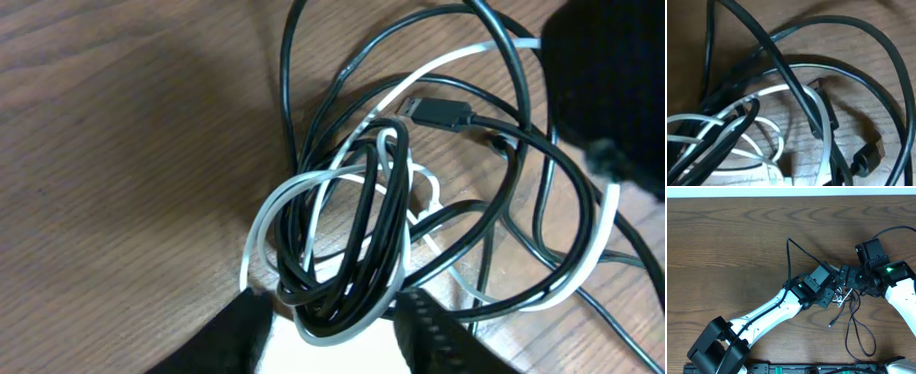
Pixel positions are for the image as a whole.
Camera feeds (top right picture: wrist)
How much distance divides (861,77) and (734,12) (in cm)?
8.5

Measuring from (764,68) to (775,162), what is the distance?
0.206 feet

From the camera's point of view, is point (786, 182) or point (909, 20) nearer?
point (909, 20)

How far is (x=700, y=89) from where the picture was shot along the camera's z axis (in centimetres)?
23.3

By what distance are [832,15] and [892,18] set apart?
0.111ft

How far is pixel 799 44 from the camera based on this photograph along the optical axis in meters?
0.220

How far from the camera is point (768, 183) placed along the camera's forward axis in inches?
9.34

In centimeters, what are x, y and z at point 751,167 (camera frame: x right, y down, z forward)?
(-2.7, 5.0, 23.7)

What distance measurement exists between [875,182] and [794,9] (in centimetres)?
11.9

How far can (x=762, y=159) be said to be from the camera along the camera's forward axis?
0.235m

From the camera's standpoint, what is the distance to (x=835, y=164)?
220mm

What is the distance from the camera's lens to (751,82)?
227mm

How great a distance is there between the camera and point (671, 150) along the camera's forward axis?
20.4 cm

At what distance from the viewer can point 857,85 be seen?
8.64 inches

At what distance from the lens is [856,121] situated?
0.223m

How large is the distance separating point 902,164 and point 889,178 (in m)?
0.013

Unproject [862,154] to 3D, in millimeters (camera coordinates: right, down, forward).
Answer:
(43, 38, 220)

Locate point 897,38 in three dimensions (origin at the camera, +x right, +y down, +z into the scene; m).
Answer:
(0.060, -0.031, 0.212)

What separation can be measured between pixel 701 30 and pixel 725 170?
0.312 feet

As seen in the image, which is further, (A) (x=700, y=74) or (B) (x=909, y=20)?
(A) (x=700, y=74)
